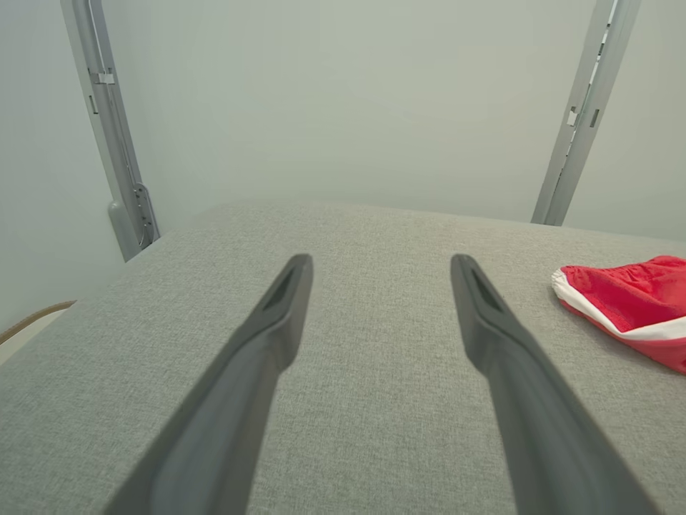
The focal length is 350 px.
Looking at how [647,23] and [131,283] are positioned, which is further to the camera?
[647,23]

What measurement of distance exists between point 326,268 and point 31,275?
579 mm

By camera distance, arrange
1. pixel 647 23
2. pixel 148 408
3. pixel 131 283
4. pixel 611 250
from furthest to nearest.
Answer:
pixel 647 23
pixel 611 250
pixel 131 283
pixel 148 408

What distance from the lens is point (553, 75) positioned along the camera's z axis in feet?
2.06

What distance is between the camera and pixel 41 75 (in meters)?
0.58

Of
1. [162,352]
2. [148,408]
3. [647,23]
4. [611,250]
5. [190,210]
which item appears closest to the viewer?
[148,408]

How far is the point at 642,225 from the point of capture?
73.7 centimetres

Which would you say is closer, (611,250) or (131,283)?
(131,283)

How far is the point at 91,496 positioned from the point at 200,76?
77.6cm

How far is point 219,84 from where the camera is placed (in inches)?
29.50

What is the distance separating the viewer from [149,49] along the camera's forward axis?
735 millimetres

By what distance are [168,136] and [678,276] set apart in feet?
3.09

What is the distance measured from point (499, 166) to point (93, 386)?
763 millimetres

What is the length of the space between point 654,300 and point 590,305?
46mm

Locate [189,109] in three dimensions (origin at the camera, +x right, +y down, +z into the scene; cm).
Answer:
(-34.3, -33.2, 79.0)

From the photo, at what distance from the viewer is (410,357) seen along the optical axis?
0.865 feet

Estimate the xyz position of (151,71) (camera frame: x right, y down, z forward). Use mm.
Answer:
(-416, -403, 758)

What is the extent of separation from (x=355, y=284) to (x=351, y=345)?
0.08 metres

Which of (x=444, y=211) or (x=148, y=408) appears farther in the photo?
(x=444, y=211)

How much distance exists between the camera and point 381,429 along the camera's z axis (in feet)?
0.72

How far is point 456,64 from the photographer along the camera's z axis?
652 mm

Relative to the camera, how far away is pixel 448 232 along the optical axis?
438mm

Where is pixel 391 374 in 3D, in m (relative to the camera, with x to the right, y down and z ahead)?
(0.035, 0.084, 0.252)
